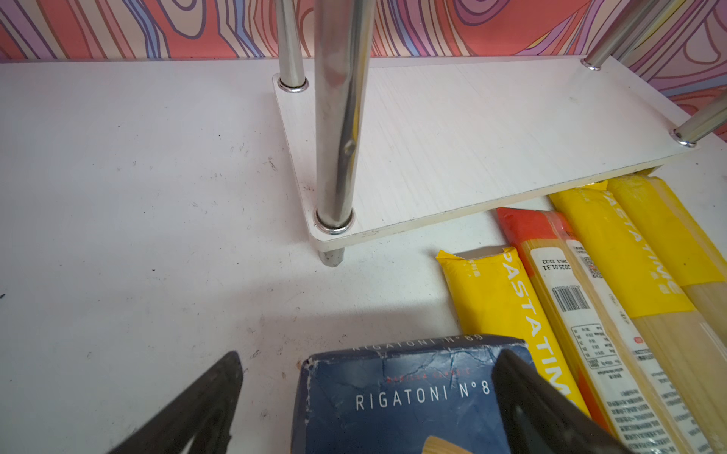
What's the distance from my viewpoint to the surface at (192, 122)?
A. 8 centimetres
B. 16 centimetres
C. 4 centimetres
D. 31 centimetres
D. 31 centimetres
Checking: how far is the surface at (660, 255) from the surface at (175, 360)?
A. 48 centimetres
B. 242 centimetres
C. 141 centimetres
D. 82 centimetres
A. 48 centimetres
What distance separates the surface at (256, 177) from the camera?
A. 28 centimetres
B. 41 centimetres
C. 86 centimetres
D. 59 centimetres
A. 28 centimetres
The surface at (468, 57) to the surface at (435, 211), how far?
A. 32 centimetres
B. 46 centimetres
B. 46 centimetres
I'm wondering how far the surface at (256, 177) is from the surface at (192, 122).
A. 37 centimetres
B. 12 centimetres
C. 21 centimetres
B. 12 centimetres
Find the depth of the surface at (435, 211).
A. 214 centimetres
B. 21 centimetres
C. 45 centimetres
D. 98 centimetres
B. 21 centimetres
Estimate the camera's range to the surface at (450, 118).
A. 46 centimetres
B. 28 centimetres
B. 28 centimetres
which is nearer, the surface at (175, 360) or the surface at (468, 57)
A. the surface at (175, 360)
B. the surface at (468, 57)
A. the surface at (175, 360)
